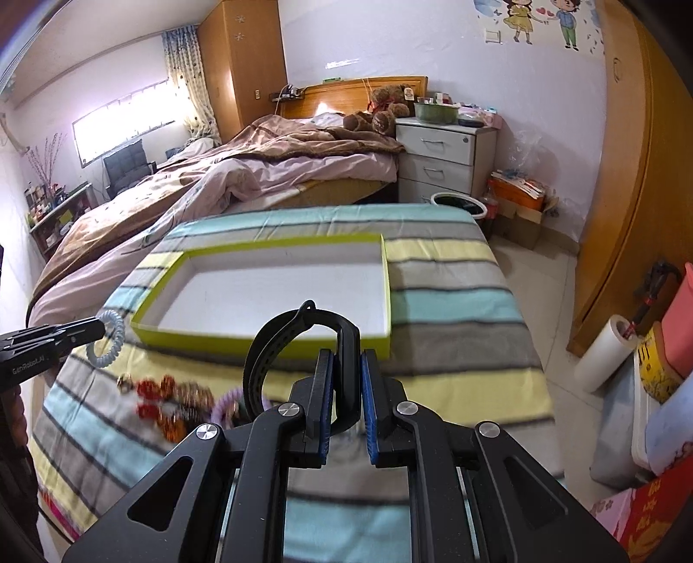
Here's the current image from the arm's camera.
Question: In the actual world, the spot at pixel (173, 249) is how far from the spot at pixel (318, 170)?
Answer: Best guess: 689 millimetres.

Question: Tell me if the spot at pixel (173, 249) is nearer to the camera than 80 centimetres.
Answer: yep

